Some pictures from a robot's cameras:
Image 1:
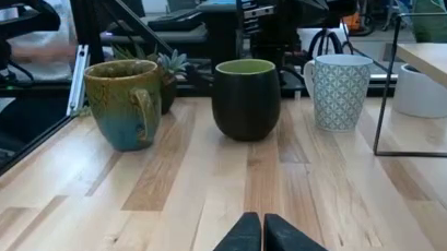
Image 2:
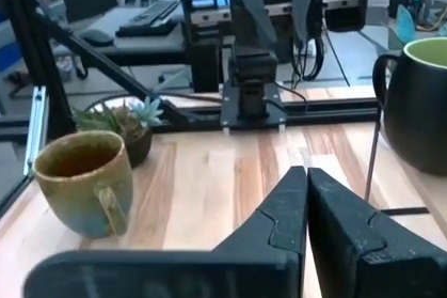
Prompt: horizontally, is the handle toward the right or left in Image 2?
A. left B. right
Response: A

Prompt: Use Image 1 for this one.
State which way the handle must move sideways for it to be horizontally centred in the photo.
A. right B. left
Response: B

